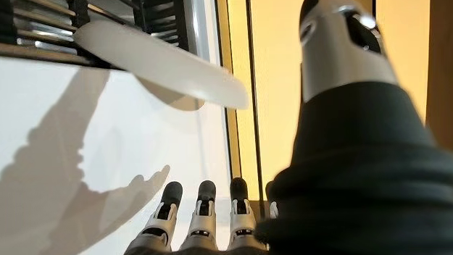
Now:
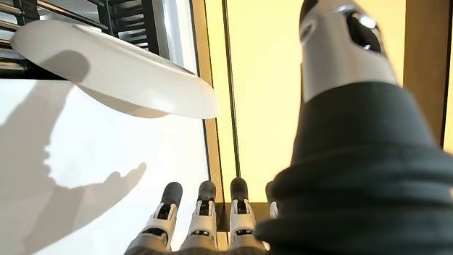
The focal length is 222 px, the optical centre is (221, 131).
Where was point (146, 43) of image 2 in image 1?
[177, 43]
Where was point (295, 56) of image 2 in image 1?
hidden
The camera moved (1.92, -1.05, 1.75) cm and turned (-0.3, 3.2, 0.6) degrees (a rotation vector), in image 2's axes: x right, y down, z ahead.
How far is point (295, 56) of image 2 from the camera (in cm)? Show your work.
Match in image 1: hidden, so can't triangulate
Estimated depth ≈ 45.2 cm
